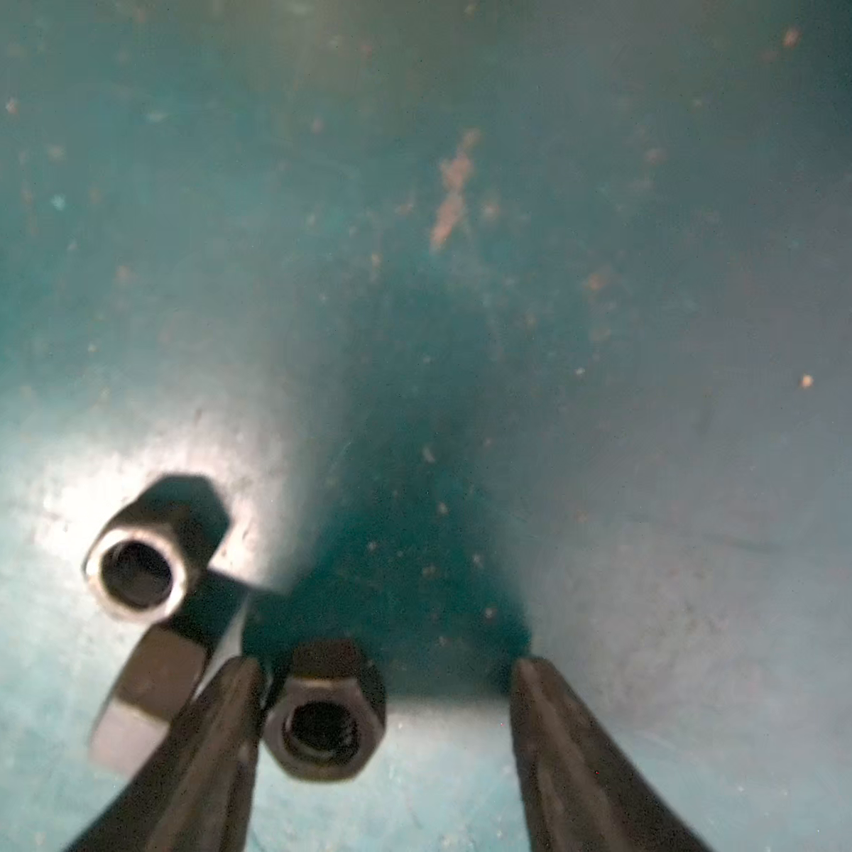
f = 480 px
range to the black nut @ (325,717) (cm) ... 9.1
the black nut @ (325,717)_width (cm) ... 2.1
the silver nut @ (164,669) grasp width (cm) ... 1.1
